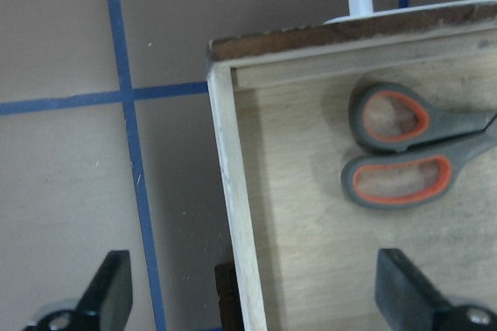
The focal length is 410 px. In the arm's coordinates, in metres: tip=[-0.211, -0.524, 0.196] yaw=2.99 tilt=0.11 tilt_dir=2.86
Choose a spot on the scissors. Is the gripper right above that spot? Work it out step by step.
Scissors: pixel (431, 142)
Spot straight below the gripper: (238, 209)
Offset right in the picture ≈ 0.126 m
Offset up in the picture ≈ 0.021 m
Picture right, in the arm's axes = (cos(yaw), sin(yaw)) = (cos(2.99), sin(2.99)) = (-0.989, 0.151)
Picture up, in the arm's axes = (-sin(yaw), cos(yaw)) = (-0.151, -0.989)
Move = offset right × picture right + offset up × picture up = 0.126 × (-0.989, 0.151) + 0.021 × (-0.151, -0.989) = (-0.128, -0.002) m
New position = tip + move = (-0.211, -0.524) + (-0.128, -0.002) = (-0.339, -0.526) m
Length of the move = √((-0.128)² + (-0.002)²) = 0.128 m
Lined up (within 0.02 m)? 0.128 ≥ 0.02, so no
